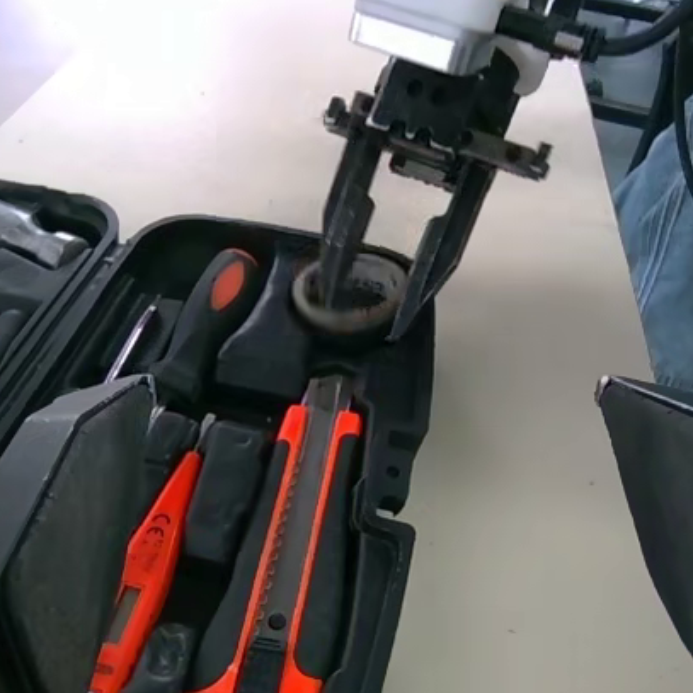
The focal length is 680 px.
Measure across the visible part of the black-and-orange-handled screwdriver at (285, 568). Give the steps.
Real span ≈ 3.3 cm
Endpoints: (240, 552), (343, 589)
Apparent span = √((343 − 240)² + (589 − 552)²) = 109 px
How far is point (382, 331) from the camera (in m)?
0.274
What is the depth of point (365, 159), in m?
0.248
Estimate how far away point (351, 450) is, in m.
0.236
